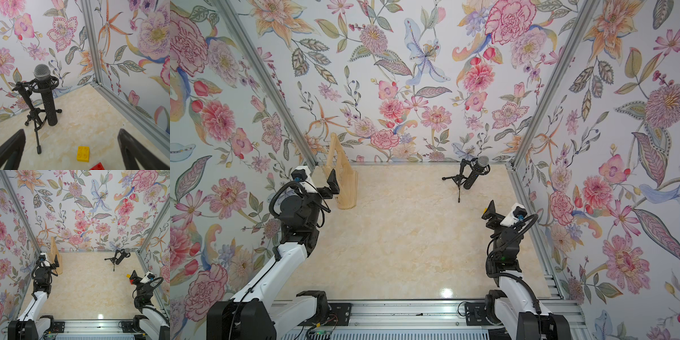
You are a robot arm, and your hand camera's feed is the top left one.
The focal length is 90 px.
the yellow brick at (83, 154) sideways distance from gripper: 3.1 cm to the right
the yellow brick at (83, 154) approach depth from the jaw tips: 8.7 cm
